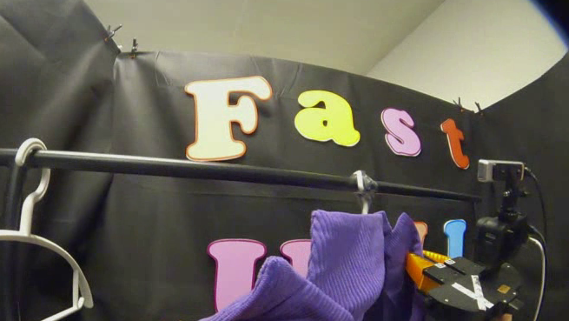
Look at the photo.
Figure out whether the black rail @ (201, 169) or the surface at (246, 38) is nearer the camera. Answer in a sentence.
Of the surface at (246, 38) and the black rail @ (201, 169), the lower depth value goes to the black rail @ (201, 169).
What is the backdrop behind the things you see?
A black fabric-like sheet.
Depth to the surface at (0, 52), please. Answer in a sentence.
The distance from the camera to the surface at (0, 52) is 25.9 centimeters.
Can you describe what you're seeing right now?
A purple ribbed garment hangs from a dark rail beside an empty white hanger, with a robotic gripper at the right and colorful cut-out letters on a black backdrop behind.
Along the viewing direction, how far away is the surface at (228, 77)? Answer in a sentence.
The surface at (228, 77) has a depth from the camera of 90.9 centimeters.
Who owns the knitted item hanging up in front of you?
Can't tell from the photo.
